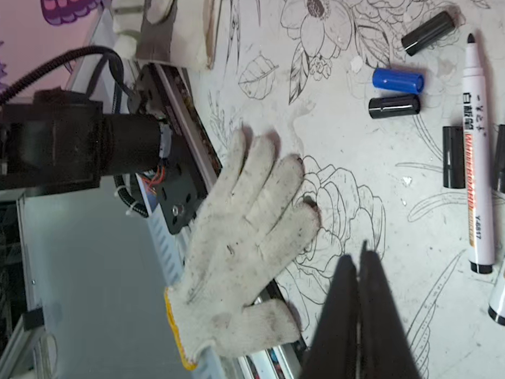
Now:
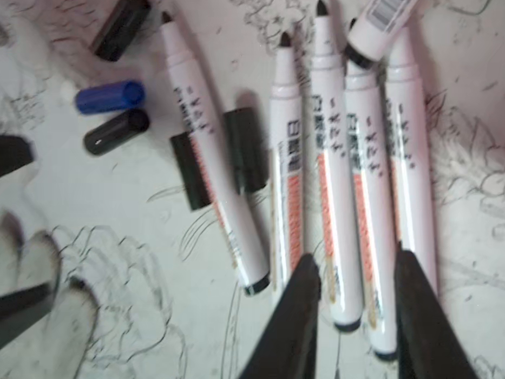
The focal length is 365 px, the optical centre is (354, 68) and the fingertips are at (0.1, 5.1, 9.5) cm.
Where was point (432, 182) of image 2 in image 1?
out of view
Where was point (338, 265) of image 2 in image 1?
out of view
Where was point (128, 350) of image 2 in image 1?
[332, 269]
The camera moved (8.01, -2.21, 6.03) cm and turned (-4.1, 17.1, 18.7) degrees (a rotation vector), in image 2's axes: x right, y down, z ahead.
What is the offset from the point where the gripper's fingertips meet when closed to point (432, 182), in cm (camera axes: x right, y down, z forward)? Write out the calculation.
In image 1: out of view, so can't triangulate
Estimated depth ≈ 14.5 cm
Right of the camera ≈ 3.1 cm
Down from the camera ≈ 4.2 cm
Offset = (right, down, depth) − fingertips = (3.1, 4.2, 14.5) − (0.1, 5.1, 9.5) = (3.0, -0.9, 5.0) cm
Between the fingers? no
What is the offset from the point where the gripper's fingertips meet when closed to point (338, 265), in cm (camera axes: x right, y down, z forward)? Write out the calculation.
In image 1: out of view, so can't triangulate
Estimated depth ≈ 14.8 cm
Right of the camera ≈ -0.6 cm
Down from the camera ≈ 7.5 cm
Offset = (right, down, depth) − fingertips = (-0.6, 7.5, 14.8) − (0.1, 5.1, 9.5) = (-0.7, 2.4, 5.3) cm
Between the fingers? no
